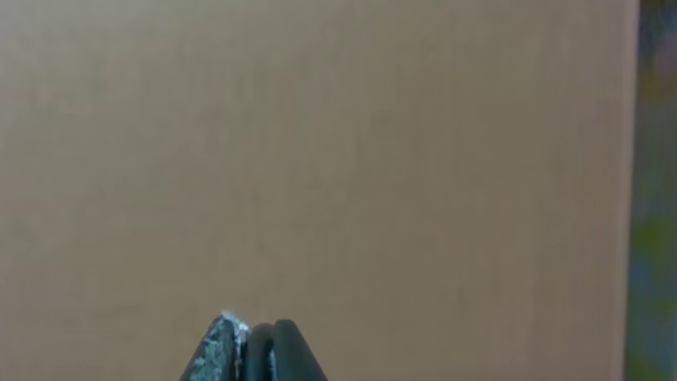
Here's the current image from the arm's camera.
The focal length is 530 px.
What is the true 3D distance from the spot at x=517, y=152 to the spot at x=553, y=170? It comes to 1.0 inches.
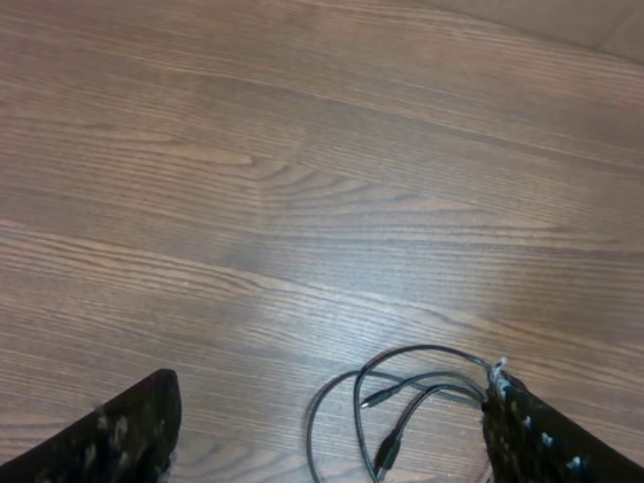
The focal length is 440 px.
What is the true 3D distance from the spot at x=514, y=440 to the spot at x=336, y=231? It comes to 15.4 inches.
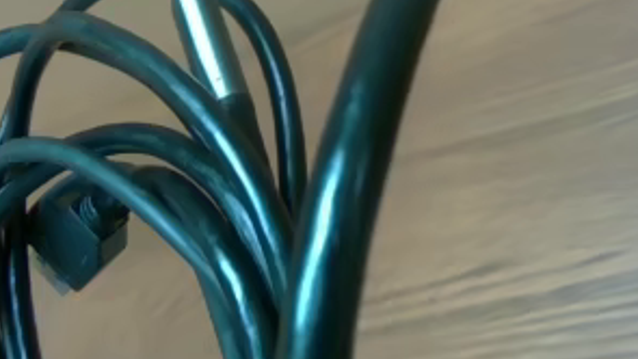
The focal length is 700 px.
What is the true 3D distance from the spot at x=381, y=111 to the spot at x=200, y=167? It comes to 1.7 inches.
